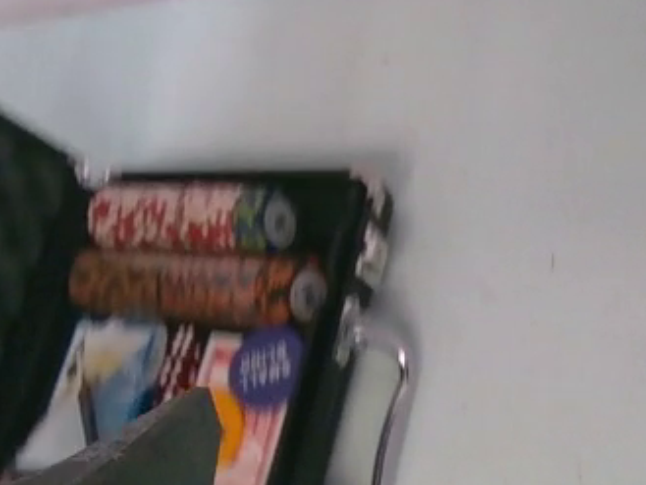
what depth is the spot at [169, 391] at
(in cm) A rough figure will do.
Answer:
49 cm
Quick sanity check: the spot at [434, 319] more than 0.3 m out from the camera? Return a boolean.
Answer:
True
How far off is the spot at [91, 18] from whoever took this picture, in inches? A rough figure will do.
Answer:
29 in
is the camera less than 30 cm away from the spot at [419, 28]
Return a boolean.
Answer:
False
